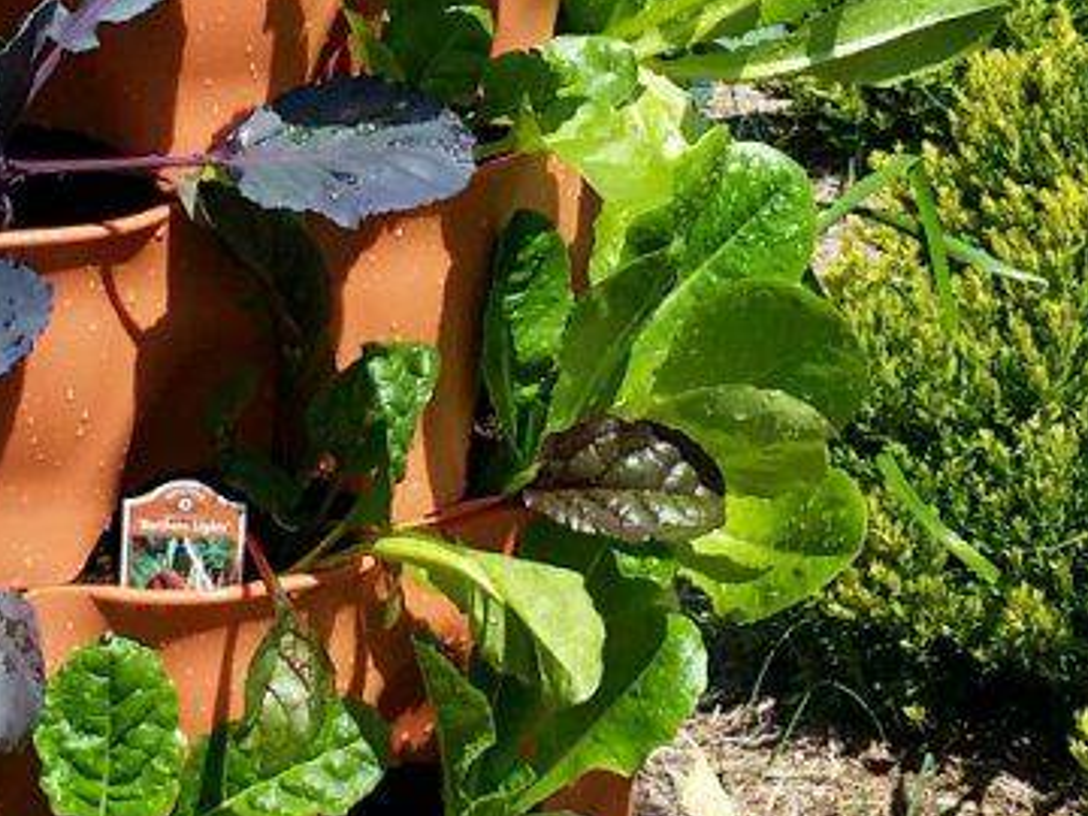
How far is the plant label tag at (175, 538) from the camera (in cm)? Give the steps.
Opposite edges: (117, 538), (250, 538)
True size ≈ 6.8 cm
Size in pixels = 250 - 117 = 133 px
Focal length ≈ 3640 px
Depth = focal length * true size / size in pixels = 3640 * 6.8 / 133 = 186.1 cm
